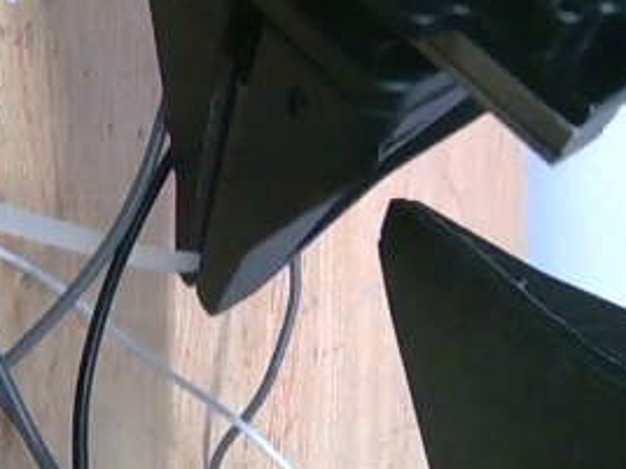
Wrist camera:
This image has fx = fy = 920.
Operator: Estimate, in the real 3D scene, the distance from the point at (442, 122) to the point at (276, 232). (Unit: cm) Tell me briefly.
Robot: Approximately 3.9 centimetres.
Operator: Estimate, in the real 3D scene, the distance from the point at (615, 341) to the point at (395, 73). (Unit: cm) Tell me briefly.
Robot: Approximately 3.9 centimetres.
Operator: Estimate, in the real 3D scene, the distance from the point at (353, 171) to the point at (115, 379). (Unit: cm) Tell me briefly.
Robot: Approximately 11.0 centimetres.
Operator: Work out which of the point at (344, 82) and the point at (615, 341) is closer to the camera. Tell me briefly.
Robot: Should be the point at (615, 341).
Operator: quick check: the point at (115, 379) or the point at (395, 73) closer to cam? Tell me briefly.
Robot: That's the point at (395, 73).
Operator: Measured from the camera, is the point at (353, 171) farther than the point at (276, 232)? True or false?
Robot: False.
